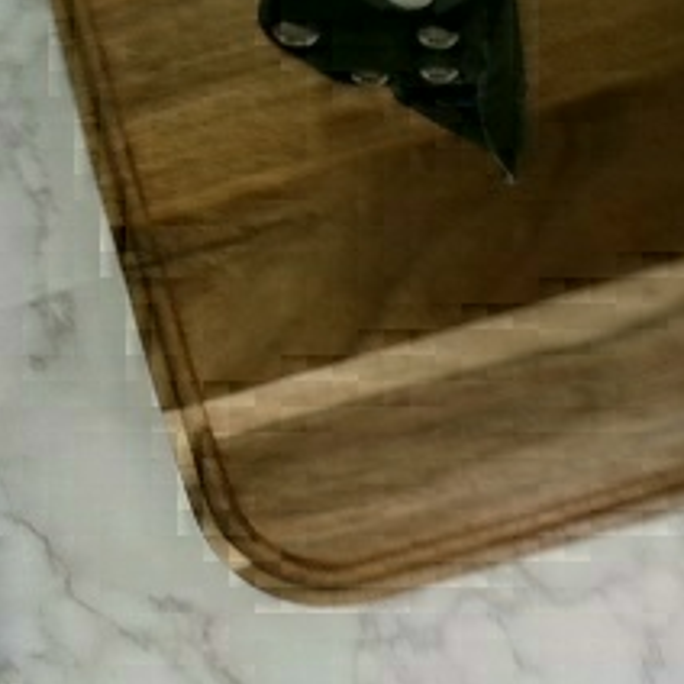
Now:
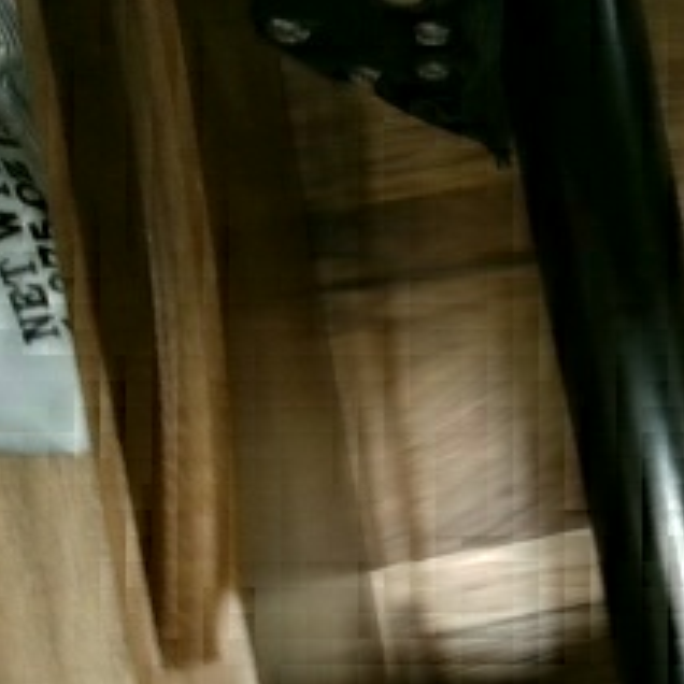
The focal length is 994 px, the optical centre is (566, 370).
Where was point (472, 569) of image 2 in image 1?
[229, 404]
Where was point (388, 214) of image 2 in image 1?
[169, 227]
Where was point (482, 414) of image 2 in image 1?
[227, 324]
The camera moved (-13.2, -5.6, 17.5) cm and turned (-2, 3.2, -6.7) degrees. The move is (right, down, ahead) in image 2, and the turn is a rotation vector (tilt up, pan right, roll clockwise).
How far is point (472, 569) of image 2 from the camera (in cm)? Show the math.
Match in image 1: (229, 404)
Lens distortion: small
With the camera's turn undone = (229, 404) rotated by (2, -3.2, 6.7) degrees = (166, 326)
Disparity in x = 166 - 472 = -306 px
Pixels from centre = 166 - 566 = -400 px
Depth = (focal length · move right - pixels from centre · move ahead) / disparity = (994 · (-13.2) - (-400) · 17.5) / (-306) = (-13120.8 - (-7000)) / (-306) = -6120.8 / (-306) = 20.0 cm
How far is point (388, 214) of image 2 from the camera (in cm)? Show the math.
Match in image 1: (169, 227)
Lens distortion: small
With the camera's turn undone = (169, 227) rotated by (2, -3.2, 6.7) degrees = (123, 137)
Disparity in x = 123 - 388 = -265 px
Pixels from centre = 123 - 566 = -443 px
Depth = (focal length · move right - pixels from centre · move ahead) / disparity = (994 · (-13.2) - (-443) · 17.5) / (-265) = (-13120.8 - (-7752.5)) / (-265) = -5368.3 / (-265) = 20.3 cm
